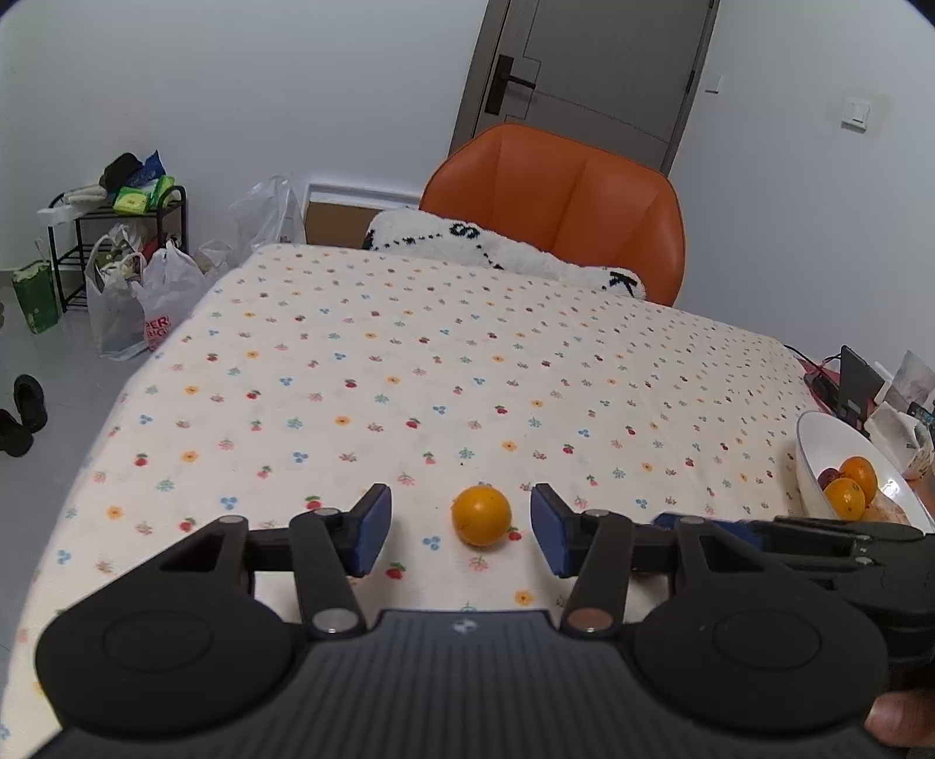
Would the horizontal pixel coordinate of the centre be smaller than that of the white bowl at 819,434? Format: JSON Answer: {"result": "yes"}
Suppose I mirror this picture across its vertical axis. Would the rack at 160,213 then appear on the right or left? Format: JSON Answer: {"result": "right"}
